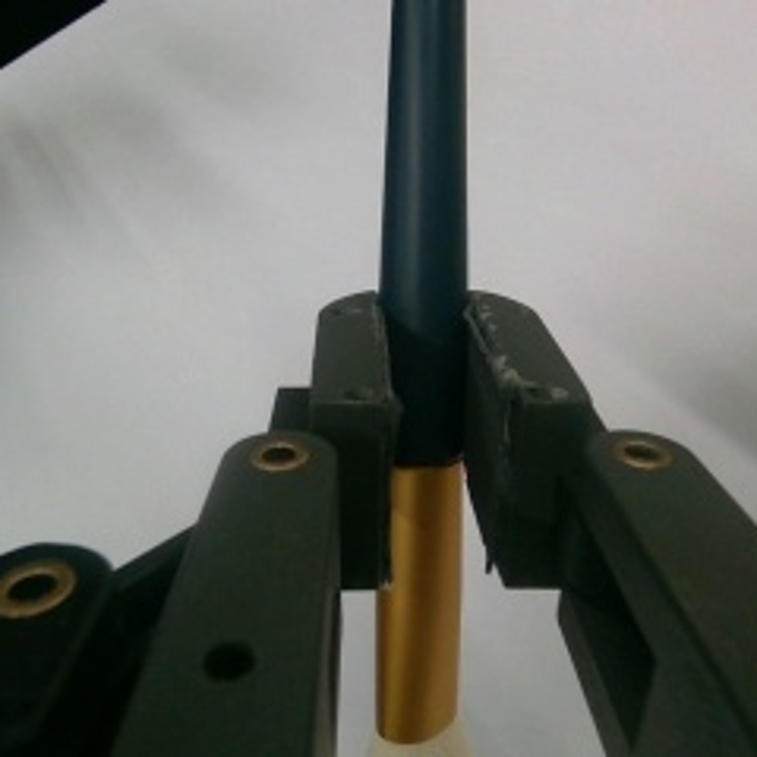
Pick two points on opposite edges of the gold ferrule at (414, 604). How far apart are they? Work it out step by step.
Real span ≈ 1.2 cm
Endpoints: (376, 604), (458, 604)
Span in pixels = 458 - 376 = 82 px
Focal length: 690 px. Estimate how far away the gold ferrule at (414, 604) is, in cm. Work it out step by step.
Distance from the camera = focal length * real span / span in pixels = 690 * 1.2 / 82 = 10.1 cm
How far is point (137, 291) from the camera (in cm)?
30.6
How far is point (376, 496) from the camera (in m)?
0.077
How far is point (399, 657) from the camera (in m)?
0.096
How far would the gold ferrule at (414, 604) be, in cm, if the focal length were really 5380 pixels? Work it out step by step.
Distance from the camera = focal length * real span / span in pixels = 5380 * 1.2 / 82 = 78.7 cm
